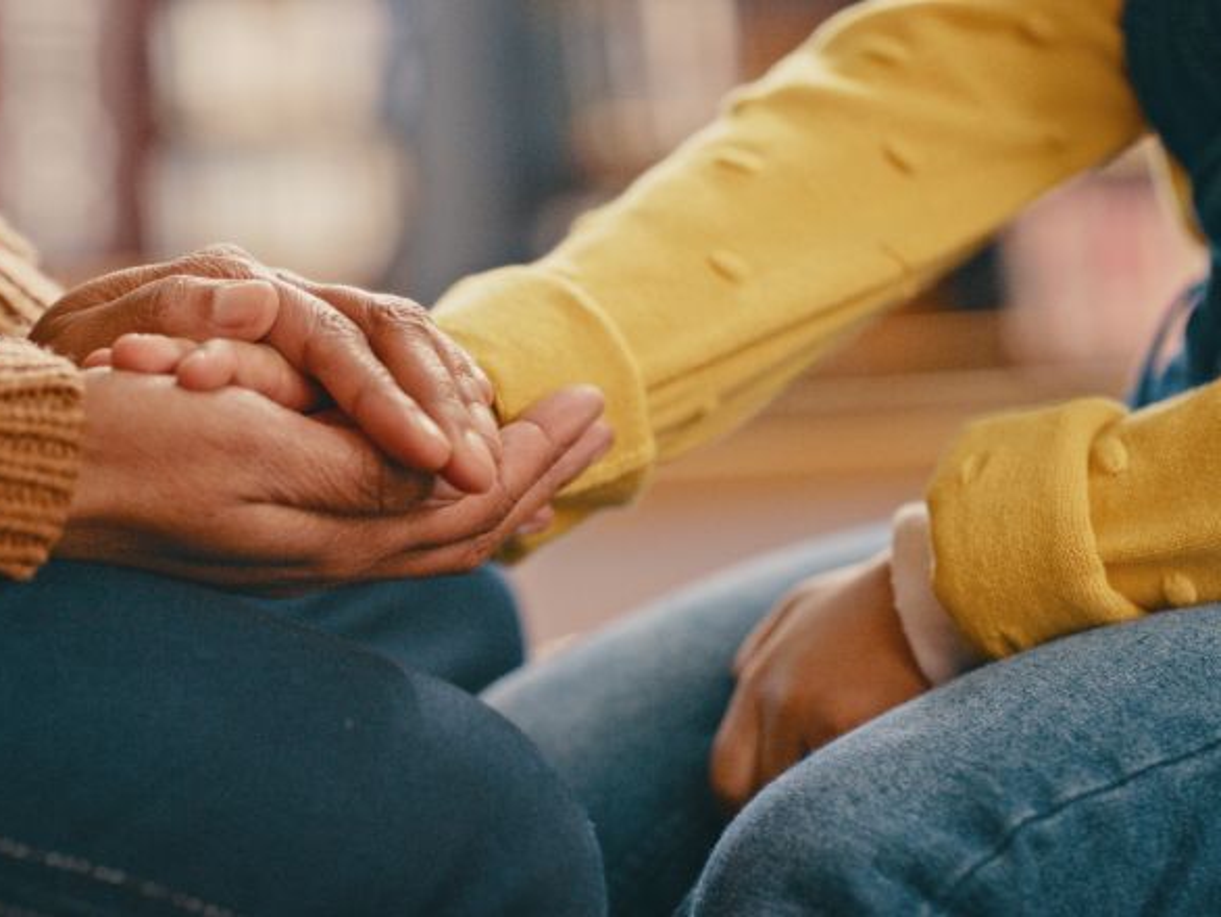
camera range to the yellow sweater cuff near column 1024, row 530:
77 cm
